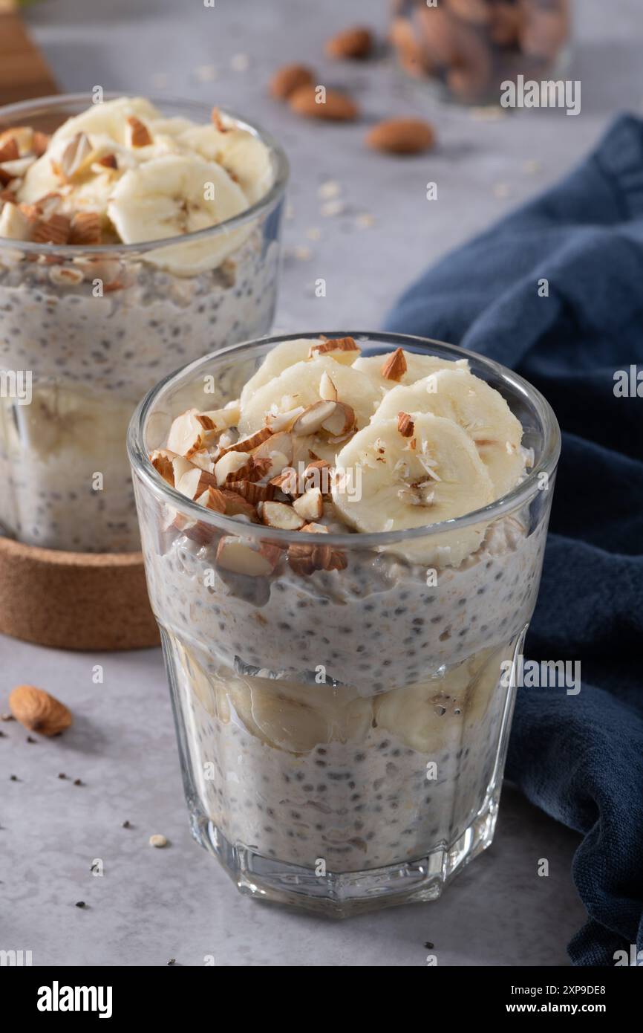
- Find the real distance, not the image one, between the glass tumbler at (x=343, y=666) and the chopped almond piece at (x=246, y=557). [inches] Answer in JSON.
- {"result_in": 1.2}
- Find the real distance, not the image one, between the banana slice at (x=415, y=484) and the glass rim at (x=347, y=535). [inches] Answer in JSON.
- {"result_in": 1.0}
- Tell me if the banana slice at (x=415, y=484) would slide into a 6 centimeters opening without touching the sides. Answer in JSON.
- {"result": true}
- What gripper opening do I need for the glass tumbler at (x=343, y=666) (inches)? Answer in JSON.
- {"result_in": 2.8}
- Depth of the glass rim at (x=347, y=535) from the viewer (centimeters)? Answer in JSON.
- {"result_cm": 38.1}
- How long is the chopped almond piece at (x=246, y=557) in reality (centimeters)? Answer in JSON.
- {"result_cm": 1.2}
